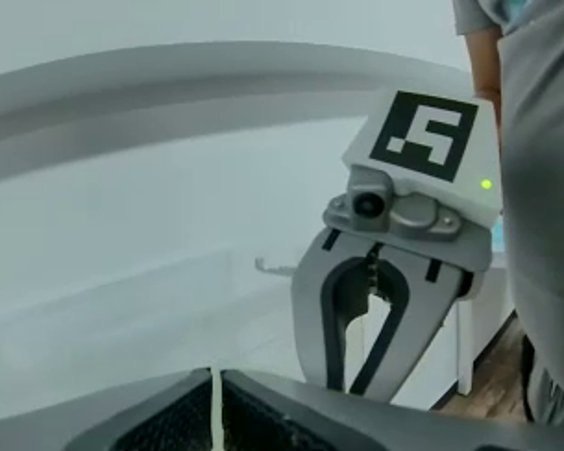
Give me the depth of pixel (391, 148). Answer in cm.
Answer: 16.4 centimetres or so.
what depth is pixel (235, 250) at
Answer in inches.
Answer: Close to 27.3 inches.
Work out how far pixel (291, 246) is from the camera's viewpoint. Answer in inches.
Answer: 30.8 inches or so.
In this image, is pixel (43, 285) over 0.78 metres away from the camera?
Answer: nope
